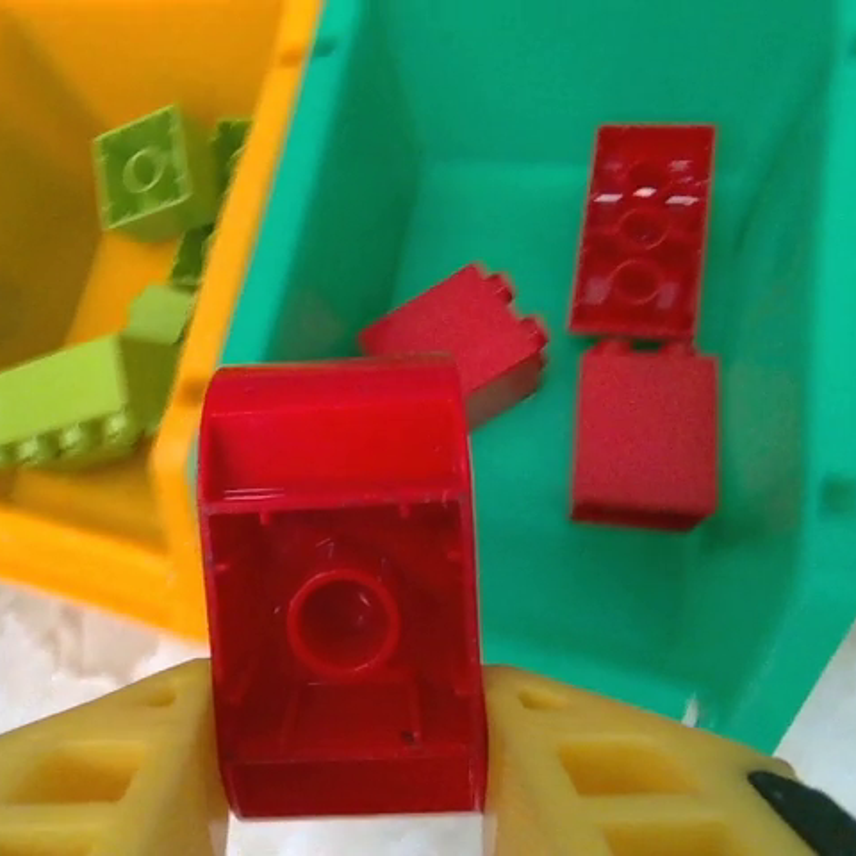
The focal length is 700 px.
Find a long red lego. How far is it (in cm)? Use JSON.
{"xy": [651, 179], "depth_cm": 19.6}
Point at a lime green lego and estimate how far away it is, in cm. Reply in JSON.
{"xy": [156, 177], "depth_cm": 21.5}
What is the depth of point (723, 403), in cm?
17.0
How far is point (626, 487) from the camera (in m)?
0.165
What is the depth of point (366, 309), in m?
0.204
